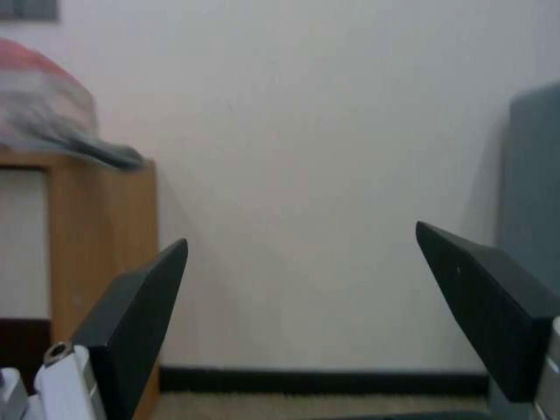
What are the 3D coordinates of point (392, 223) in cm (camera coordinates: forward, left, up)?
(68.9, -27.2, -2.3)

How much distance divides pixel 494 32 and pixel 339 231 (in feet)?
1.642

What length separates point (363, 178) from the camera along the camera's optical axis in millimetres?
681

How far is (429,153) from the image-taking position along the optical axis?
2.220 feet

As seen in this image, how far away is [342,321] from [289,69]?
0.477 m

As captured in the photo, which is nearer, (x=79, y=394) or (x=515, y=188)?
(x=79, y=394)

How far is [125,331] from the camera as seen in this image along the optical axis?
80 millimetres

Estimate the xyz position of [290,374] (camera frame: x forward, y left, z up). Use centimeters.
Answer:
(71.3, -2.5, -30.8)

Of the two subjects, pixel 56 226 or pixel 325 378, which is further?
pixel 325 378

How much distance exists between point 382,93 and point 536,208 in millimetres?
356

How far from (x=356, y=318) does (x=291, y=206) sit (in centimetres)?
26.5

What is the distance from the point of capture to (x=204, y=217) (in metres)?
0.688

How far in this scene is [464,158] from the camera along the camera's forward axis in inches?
26.66

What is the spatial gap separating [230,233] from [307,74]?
0.336 meters

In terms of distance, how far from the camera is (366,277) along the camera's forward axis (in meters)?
0.698

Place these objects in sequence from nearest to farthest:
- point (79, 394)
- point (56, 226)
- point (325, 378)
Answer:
point (79, 394) → point (56, 226) → point (325, 378)

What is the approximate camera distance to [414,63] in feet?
2.171

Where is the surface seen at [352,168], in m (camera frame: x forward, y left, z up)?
(0.679, -0.173, 0.076)

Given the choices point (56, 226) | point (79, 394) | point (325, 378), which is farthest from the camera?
point (325, 378)

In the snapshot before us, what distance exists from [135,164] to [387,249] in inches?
22.18

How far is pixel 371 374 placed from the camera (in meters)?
0.714

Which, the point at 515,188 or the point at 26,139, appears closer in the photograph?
the point at 26,139

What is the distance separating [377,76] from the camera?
665 mm
